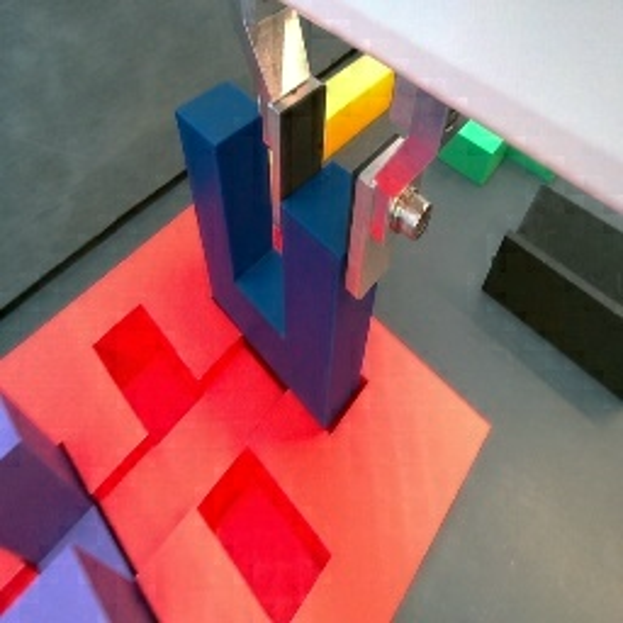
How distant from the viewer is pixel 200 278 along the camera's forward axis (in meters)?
0.255

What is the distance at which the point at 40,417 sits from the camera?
209 mm

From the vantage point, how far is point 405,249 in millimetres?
342

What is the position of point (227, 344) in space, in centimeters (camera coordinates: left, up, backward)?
(4.6, -1.4, -23.2)

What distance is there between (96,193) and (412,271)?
0.933 feet

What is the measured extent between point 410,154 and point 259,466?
0.481 ft

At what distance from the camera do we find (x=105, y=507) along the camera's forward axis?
0.650 ft

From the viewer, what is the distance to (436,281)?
0.325 m

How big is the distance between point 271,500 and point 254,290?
0.308 feet

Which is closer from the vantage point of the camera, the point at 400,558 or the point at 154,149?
the point at 400,558

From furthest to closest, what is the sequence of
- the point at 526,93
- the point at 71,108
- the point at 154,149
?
the point at 154,149 → the point at 71,108 → the point at 526,93

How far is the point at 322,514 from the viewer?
188 millimetres

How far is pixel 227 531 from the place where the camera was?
0.225 m

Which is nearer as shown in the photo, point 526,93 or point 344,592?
point 526,93

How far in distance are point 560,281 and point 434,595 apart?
0.597 feet

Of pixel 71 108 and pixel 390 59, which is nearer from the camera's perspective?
pixel 390 59

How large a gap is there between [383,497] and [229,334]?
11.3 cm

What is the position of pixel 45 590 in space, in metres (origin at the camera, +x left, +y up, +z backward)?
(0.085, -0.068, -0.124)

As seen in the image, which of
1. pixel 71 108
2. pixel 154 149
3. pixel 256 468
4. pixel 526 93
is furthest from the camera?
pixel 154 149

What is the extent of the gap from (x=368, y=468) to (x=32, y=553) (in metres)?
0.165

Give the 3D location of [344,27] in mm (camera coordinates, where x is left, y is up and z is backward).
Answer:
(-8, 45, -79)

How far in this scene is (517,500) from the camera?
24.3 cm

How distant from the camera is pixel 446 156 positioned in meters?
0.396
